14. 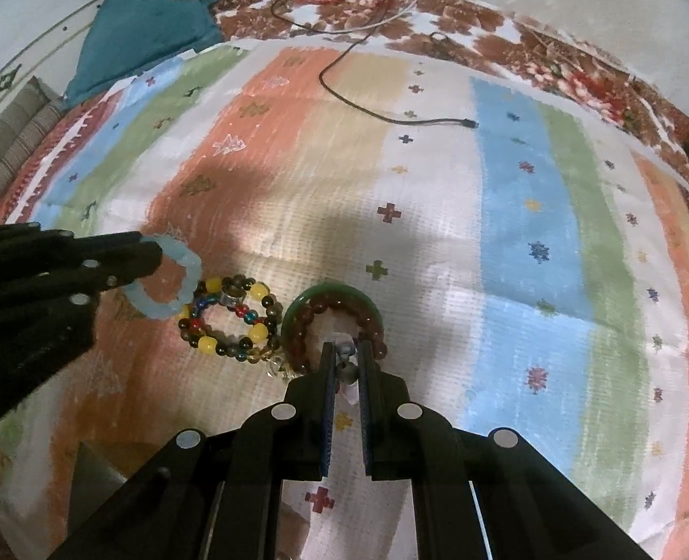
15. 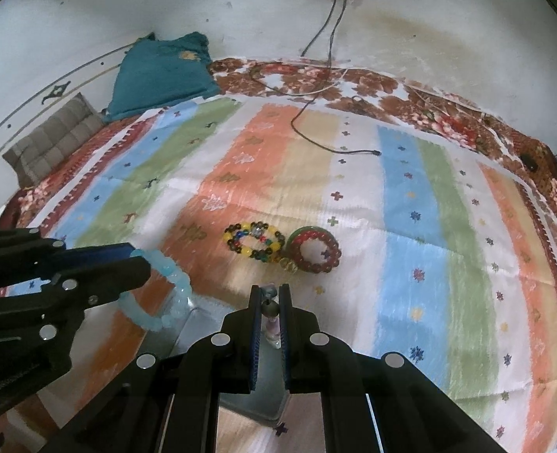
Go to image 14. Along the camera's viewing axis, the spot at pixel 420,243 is 24.2 centimeters out.
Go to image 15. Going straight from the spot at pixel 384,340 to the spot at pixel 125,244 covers 27.5 centimeters.
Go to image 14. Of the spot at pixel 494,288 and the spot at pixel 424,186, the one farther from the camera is the spot at pixel 424,186.
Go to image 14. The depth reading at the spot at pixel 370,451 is 6.9 centimeters.
